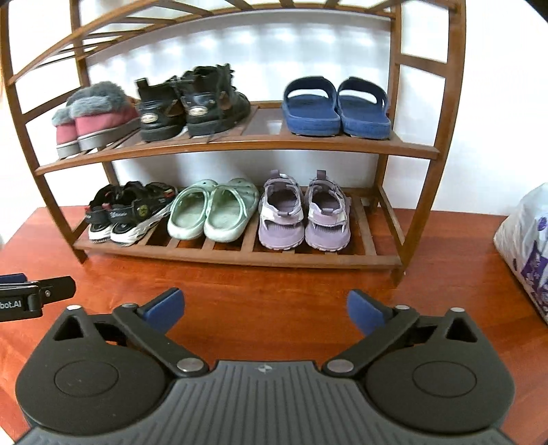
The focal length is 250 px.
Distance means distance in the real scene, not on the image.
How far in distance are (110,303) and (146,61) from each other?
1.616ft

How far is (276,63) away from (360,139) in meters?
0.258

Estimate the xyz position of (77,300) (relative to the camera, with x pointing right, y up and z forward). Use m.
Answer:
(-0.388, -0.147, 0.400)

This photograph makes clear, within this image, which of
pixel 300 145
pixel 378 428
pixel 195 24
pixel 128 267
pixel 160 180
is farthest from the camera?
pixel 160 180

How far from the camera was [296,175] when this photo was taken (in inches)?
21.65

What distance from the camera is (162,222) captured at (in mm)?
521

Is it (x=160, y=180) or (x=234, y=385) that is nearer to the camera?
(x=234, y=385)

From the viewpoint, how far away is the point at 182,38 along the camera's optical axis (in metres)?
0.372

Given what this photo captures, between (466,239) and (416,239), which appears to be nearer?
(416,239)

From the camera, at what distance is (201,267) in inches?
18.39

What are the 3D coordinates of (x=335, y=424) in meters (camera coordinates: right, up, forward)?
(0.013, -0.037, 0.036)

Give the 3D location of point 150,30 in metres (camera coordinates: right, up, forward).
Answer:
(-0.226, 0.386, 0.345)

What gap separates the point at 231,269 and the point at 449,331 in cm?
41.6

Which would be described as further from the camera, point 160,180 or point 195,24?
point 160,180

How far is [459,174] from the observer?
483 mm

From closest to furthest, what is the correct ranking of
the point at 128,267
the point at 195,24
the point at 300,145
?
the point at 300,145 → the point at 195,24 → the point at 128,267

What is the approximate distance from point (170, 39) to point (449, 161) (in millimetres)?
661

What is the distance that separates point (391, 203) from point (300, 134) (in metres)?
0.395

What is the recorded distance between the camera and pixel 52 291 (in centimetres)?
14.4

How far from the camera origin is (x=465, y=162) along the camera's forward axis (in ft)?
1.506

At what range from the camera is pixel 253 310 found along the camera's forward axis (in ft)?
1.278

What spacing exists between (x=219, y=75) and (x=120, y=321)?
30.1cm

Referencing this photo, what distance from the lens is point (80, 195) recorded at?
2.162 ft
